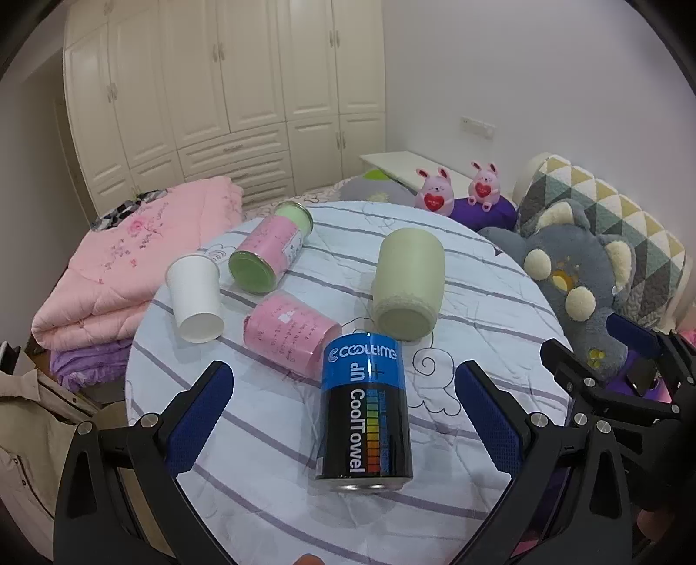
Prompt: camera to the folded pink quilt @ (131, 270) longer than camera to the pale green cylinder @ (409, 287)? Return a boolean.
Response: true

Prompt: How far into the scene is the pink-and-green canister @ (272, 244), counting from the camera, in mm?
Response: approximately 305 millimeters

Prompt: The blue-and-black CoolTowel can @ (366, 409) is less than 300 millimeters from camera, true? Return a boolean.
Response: true

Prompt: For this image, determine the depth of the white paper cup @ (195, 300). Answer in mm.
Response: approximately 247 millimeters

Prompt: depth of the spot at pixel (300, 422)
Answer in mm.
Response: approximately 201 millimeters

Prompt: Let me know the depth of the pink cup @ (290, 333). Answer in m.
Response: approximately 0.213 meters

